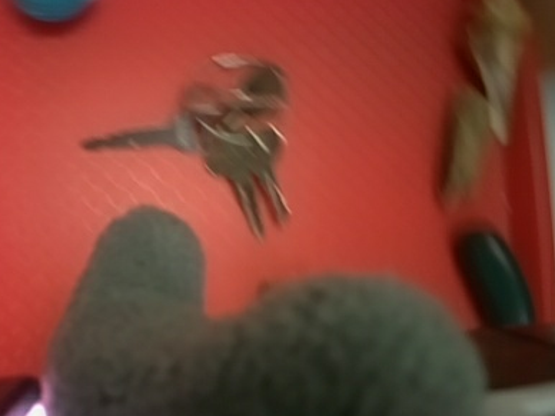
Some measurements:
Input: Less than 20 in between the lens and the spot at (x=538, y=62)?
(A) Yes (B) No
Output: A
Input: The spot at (x=30, y=106) and the spot at (x=212, y=52): distance?
(A) 5.0 in (B) 3.5 in
Output: B
Input: Please determine how far apart the spot at (x=364, y=20) and the spot at (x=428, y=147) are.
(A) 0.7 in (B) 1.1 in (C) 1.8 in (D) 2.8 in
Output: D
